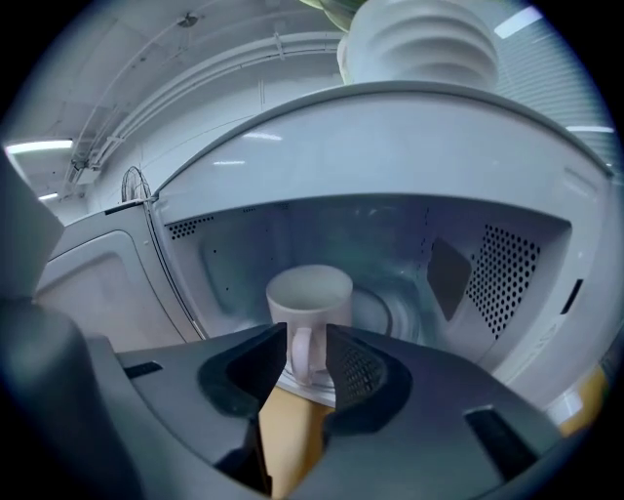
### At what distance from the camera does the white cup at <310, 294> appear? Answer in centimeters.
The white cup at <310, 294> appears at a camera distance of 14.4 cm.

### If I'm looking through this camera, how far away is pixel <293, 166>? Answer in centimeters.
Relative to the camera, pixel <293, 166> sits at a depth of 4.6 cm.

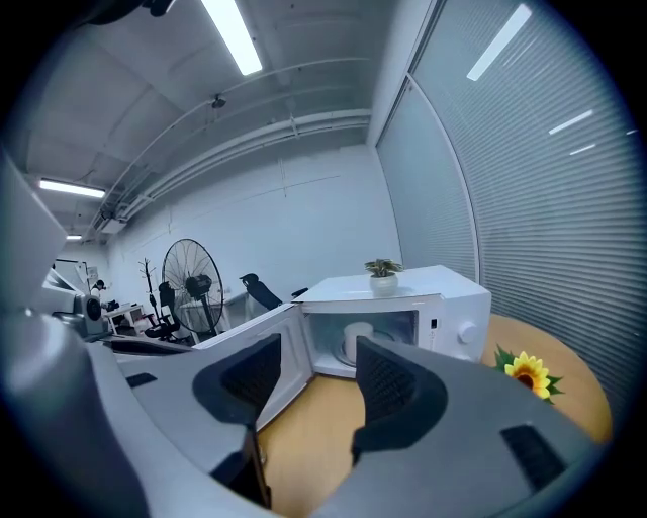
### At what distance from the camera does pixel <300, 307> appear? Answer in centimeters.
Pixel <300, 307> appears at a camera distance of 38.8 cm.

### If I'm looking through this camera, how far away is the cup at <351, 336>? Answer in centimeters.
Relative to the camera, the cup at <351, 336> sits at a depth of 36.9 cm.

